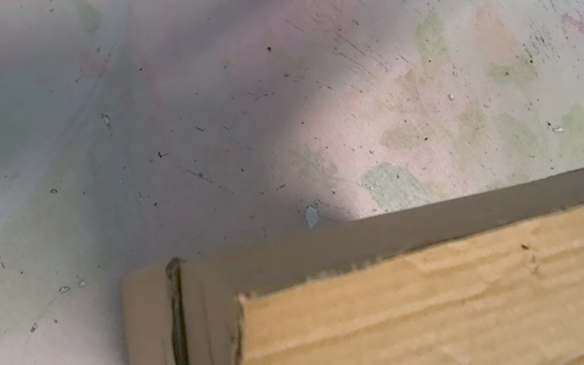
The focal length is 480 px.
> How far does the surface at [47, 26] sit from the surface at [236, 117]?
approx. 4.9 inches
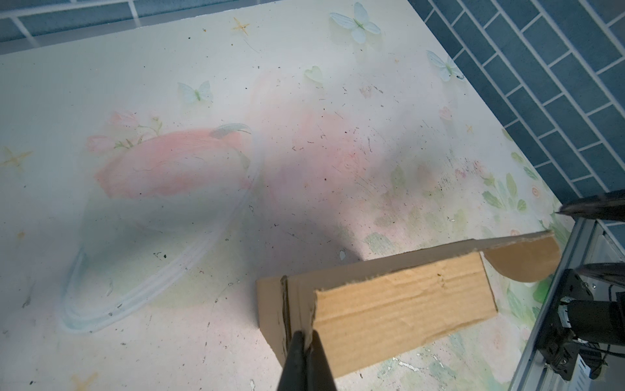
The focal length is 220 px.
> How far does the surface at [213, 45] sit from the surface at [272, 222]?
approx. 10.7 inches
